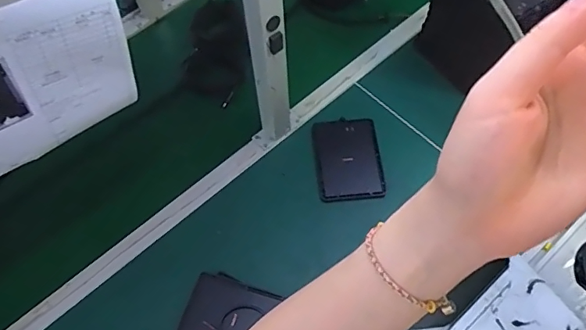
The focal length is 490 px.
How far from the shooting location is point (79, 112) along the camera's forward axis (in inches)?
23.73

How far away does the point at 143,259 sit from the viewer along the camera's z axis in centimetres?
86.8

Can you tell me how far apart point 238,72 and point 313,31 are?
0.288 meters

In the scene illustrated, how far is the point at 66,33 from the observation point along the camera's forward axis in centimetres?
51.4

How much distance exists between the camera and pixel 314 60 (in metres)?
1.237

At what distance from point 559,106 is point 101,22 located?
0.475m

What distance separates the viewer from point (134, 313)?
2.706ft

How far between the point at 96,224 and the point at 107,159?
219 mm

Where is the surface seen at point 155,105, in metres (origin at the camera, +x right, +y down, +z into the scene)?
(-0.298, -0.127, 1.050)

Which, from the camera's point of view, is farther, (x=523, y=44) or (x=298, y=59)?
(x=298, y=59)

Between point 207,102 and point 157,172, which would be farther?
point 207,102

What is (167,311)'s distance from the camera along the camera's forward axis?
2.695 ft

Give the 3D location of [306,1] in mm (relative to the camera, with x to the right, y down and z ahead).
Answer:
(34, -404, 1198)

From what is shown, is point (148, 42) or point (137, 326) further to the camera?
point (148, 42)

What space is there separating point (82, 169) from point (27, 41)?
57.4 cm

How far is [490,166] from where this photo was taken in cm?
19.9

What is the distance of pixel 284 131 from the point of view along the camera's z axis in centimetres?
97.0

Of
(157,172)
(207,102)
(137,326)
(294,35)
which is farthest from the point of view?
(294,35)

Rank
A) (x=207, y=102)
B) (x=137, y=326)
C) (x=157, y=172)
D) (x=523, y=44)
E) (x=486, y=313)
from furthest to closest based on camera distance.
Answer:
(x=207, y=102) > (x=157, y=172) > (x=137, y=326) > (x=486, y=313) > (x=523, y=44)

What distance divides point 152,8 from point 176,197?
0.544m

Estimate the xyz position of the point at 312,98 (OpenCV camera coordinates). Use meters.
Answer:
(0.042, -0.139, 1.026)

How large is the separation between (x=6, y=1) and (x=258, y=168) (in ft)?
1.817

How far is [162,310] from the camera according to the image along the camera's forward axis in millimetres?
822
